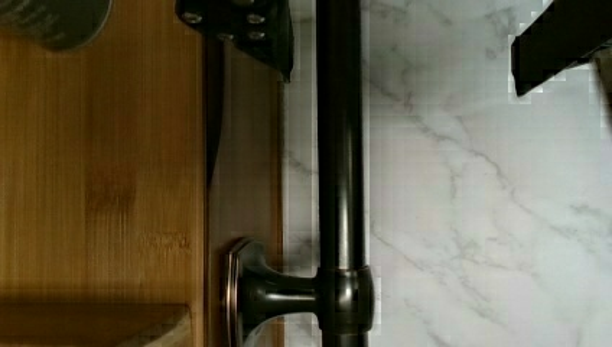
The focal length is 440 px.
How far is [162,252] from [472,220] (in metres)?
0.187

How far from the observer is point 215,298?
0.181 metres

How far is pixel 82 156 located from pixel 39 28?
0.162 feet

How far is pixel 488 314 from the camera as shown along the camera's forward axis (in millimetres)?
270

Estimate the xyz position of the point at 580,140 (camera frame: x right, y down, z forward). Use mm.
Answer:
(158, -16, 264)

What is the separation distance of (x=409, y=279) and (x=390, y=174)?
0.220 ft

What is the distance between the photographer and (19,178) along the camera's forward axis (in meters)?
0.183

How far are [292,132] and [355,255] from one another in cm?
11.7

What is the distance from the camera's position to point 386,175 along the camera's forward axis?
28.5 centimetres

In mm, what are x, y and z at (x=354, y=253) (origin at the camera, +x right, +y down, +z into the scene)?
(19, 39, 204)

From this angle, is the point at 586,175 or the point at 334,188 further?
the point at 586,175

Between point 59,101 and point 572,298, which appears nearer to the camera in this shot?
point 59,101

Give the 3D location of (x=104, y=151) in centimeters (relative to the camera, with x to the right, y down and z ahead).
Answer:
(-8.2, -0.7, 17.6)

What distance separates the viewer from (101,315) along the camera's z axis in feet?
0.511

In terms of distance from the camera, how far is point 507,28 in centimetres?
27.4

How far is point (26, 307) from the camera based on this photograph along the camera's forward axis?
0.557 ft

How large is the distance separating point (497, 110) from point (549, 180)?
5.1 cm

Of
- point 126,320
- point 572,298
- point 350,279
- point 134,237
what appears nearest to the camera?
point 126,320

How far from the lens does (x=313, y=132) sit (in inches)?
11.62

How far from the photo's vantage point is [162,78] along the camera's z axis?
173 mm

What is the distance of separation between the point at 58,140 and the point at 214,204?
6.8 cm

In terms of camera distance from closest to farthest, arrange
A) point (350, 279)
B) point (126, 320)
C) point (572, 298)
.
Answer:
point (126, 320), point (350, 279), point (572, 298)
